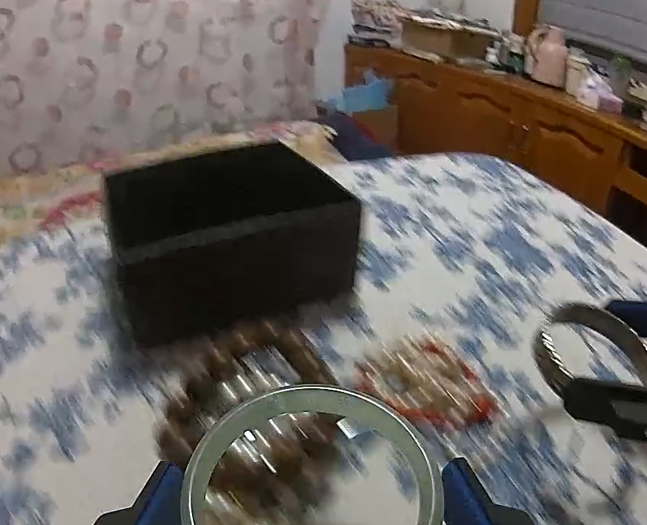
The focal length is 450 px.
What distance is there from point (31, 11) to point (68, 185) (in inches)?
40.20

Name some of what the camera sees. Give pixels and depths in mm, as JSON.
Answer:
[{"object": "open black box", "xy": [234, 241], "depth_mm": 207}]

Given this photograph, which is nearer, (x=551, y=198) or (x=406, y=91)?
(x=551, y=198)

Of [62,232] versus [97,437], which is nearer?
[97,437]

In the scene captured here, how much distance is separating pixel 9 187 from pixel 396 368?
134.6 cm

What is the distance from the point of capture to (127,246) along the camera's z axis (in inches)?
11.97

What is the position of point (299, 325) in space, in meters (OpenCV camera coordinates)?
(-0.012, 0.033, 0.238)

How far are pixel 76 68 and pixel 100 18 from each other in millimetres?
239

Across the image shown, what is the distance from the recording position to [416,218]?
0.351 meters

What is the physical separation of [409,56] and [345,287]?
1.853 meters

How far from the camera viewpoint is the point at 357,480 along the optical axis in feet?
0.526

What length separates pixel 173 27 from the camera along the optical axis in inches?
69.27

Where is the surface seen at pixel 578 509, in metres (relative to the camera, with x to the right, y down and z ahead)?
(0.108, 0.096, 0.146)

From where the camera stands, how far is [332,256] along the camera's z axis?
0.240 m

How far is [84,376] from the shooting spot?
20.0 centimetres

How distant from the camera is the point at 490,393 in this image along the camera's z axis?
195 mm

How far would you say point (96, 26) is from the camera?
158.3cm

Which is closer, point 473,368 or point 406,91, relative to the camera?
point 473,368
